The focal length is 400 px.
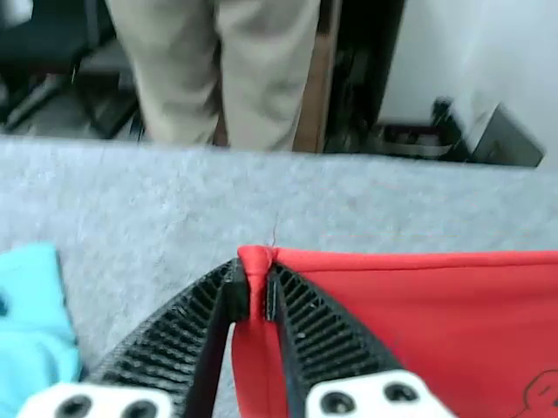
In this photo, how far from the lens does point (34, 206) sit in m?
0.382

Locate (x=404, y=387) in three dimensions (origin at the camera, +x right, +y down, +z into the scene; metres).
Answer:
(0.025, 0.034, 0.075)

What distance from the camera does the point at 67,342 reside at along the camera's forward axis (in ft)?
0.861

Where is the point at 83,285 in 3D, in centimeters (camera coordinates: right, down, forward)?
(-14.5, 6.3, 31.1)

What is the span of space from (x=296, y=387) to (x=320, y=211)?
11.31 inches

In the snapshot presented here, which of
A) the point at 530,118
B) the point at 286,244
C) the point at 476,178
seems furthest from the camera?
the point at 530,118

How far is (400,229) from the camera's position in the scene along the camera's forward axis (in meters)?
0.342

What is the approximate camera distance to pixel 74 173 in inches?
16.58

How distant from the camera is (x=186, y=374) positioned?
8.2 centimetres

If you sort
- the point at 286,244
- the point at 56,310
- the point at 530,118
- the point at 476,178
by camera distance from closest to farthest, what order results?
the point at 56,310 → the point at 286,244 → the point at 476,178 → the point at 530,118

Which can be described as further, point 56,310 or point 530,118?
point 530,118

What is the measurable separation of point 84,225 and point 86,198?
41 millimetres

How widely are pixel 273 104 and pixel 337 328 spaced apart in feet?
1.829

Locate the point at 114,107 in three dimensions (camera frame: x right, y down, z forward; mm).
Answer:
(-658, -414, 1702)

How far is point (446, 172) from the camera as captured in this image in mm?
400

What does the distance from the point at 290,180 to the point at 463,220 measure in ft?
0.528

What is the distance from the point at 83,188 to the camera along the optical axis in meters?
0.402

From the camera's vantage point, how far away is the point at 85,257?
33.2cm

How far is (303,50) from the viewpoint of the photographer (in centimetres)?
57.7

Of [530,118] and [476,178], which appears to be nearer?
[476,178]

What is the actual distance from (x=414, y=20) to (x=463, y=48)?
0.158 meters

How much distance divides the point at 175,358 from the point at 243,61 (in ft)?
1.793
